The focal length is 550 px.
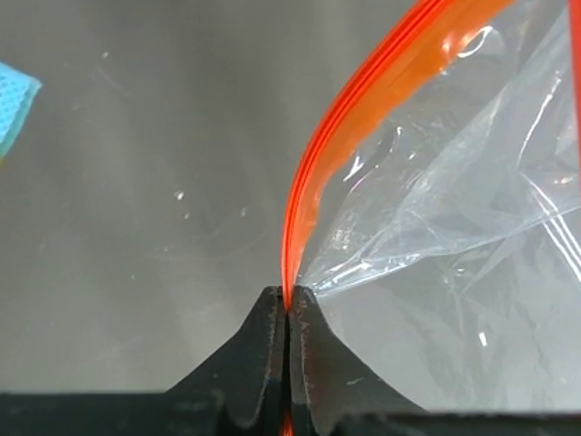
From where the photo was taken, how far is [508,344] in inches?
9.53

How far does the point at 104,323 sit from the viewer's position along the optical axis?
174 millimetres

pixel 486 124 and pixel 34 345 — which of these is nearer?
pixel 34 345

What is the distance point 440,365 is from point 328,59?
138mm

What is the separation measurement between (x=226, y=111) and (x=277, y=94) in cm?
1.7

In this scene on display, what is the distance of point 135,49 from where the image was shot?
0.152 meters

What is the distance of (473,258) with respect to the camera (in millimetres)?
221

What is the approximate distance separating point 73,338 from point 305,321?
95 millimetres

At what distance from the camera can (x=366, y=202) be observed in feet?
0.639

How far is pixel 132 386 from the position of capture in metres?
0.185

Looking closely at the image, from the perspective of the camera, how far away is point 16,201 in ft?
0.505

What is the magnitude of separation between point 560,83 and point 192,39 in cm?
13.7

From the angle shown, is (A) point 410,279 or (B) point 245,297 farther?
(A) point 410,279

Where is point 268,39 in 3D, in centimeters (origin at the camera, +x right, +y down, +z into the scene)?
(-0.7, -5.3, 16.3)

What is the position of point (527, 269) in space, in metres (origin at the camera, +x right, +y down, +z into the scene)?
(0.100, 0.022, 0.231)

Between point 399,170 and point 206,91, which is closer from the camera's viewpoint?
point 206,91

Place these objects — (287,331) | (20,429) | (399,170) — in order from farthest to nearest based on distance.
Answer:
(399,170) > (287,331) > (20,429)

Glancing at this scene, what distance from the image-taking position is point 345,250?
19.8cm

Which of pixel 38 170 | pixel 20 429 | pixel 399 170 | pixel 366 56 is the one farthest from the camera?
pixel 399 170

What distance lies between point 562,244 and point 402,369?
85 mm

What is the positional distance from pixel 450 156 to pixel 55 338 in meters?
0.149

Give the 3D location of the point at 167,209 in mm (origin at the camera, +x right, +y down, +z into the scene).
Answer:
(-38, -3, 169)

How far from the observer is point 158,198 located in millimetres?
167
